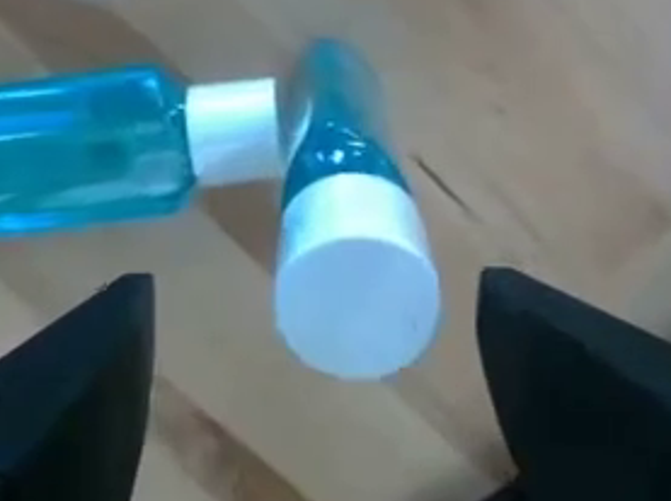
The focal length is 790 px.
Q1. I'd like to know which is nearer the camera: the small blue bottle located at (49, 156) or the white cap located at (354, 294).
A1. white cap

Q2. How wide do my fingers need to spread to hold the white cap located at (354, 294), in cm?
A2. 2.3

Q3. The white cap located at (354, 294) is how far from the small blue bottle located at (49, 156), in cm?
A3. 9.7

